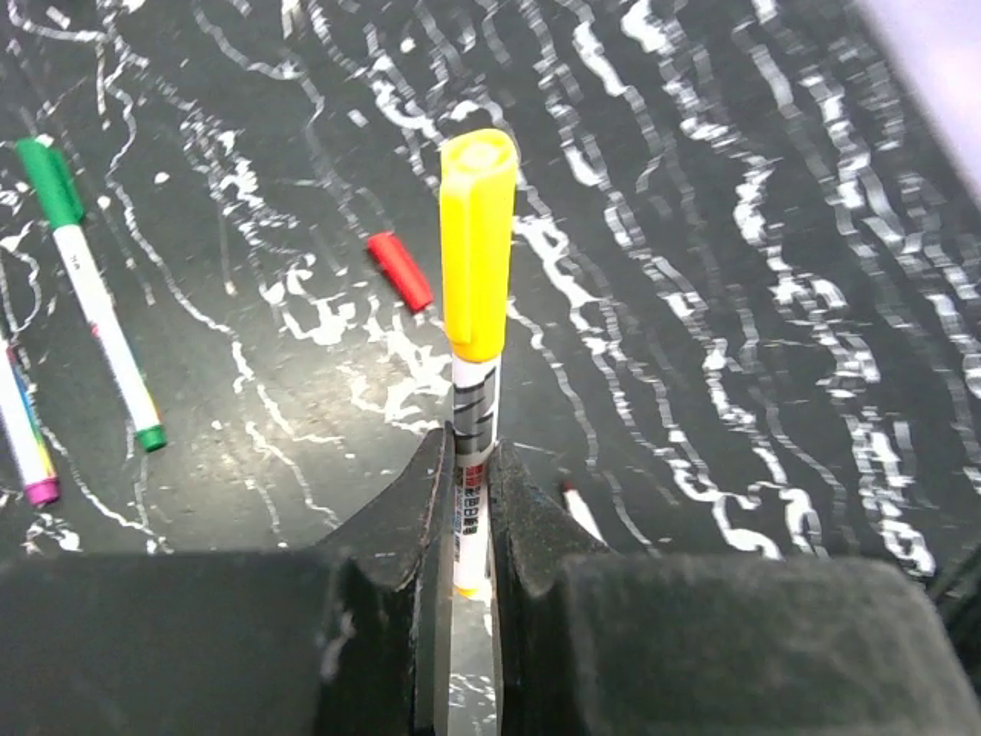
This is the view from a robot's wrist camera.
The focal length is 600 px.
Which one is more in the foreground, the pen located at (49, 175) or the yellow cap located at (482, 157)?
yellow cap
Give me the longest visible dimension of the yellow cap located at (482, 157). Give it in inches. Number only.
1.6
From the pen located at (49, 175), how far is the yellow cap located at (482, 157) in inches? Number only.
9.6
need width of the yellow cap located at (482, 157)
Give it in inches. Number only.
0.5
